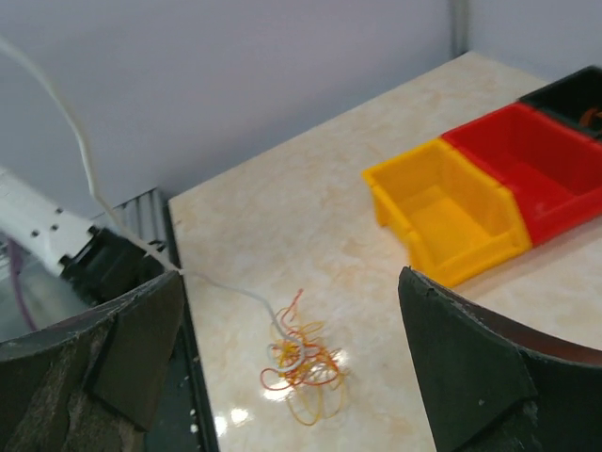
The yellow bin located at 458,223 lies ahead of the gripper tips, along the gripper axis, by 24 cm.
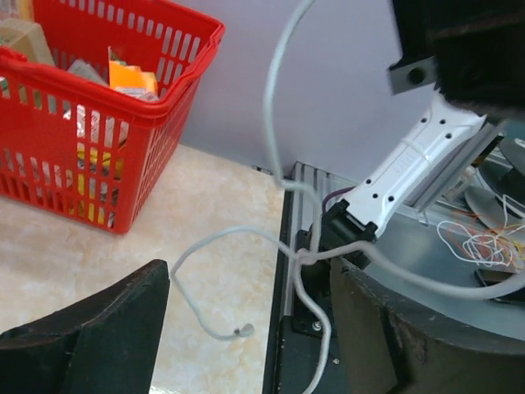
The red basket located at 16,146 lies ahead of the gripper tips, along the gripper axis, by 25 cm.
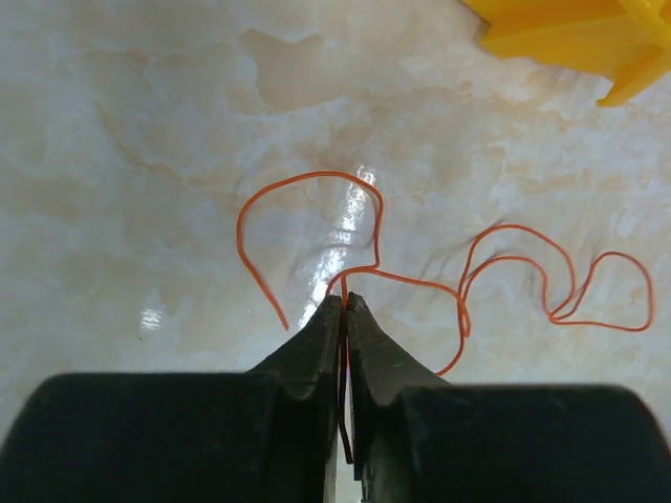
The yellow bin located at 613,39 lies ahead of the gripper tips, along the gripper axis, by 6 cm.
